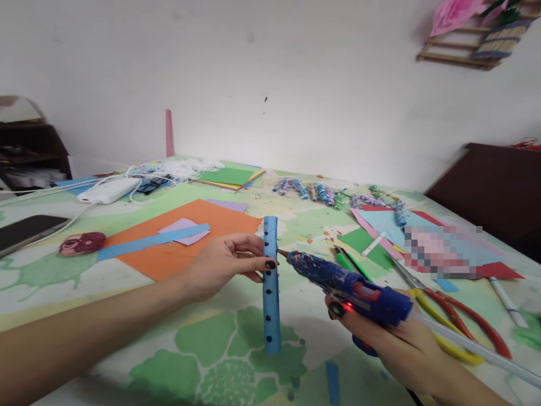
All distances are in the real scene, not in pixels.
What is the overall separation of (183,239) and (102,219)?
193 millimetres

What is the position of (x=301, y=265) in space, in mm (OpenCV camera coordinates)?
(30, 82, 175)

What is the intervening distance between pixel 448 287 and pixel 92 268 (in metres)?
0.599

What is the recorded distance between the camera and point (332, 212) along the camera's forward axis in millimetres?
535

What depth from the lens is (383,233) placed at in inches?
18.25

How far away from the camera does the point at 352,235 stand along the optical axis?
0.437 m

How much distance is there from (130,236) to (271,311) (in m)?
0.303

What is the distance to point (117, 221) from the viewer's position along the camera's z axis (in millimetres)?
351

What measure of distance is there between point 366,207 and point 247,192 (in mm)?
381

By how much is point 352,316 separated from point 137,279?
0.277m

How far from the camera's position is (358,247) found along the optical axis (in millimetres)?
395

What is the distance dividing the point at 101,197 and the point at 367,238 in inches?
25.63

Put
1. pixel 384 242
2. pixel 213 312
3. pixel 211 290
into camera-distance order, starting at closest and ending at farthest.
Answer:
pixel 211 290 → pixel 213 312 → pixel 384 242

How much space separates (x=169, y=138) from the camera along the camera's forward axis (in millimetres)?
830

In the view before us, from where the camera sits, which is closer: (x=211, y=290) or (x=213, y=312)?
(x=211, y=290)

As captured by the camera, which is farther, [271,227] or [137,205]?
[137,205]

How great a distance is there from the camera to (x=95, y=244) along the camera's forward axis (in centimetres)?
27.6

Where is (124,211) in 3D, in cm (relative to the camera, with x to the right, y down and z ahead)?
(-33.4, 2.7, 38.3)

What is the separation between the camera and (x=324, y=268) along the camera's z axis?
6.32 inches

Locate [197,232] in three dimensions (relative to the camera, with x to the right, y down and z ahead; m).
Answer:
(-0.150, 0.079, 0.350)

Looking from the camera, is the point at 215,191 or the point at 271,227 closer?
the point at 271,227

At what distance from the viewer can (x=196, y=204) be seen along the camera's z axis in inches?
18.11

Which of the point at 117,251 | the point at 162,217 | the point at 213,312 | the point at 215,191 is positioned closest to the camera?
the point at 213,312
